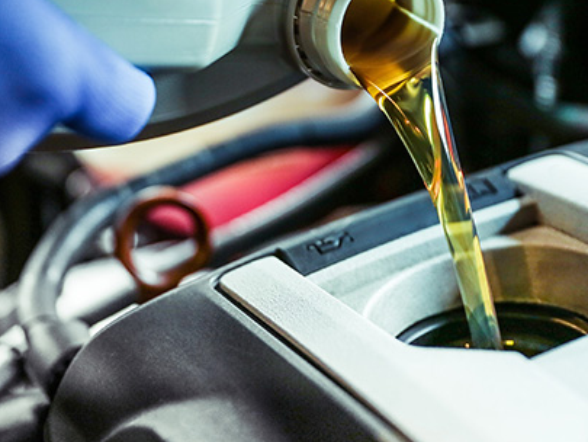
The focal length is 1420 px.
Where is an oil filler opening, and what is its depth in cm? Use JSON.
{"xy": [523, 295], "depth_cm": 46.3}
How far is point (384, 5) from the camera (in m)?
0.44
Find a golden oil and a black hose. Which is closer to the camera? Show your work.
Golden oil: pixel (420, 128), depth ≈ 44.6 cm
Black hose: pixel (105, 208), depth ≈ 63.6 cm
Depths: 44.6 < 63.6
Closer to the camera: golden oil
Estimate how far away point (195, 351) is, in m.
0.41
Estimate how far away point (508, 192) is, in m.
0.47
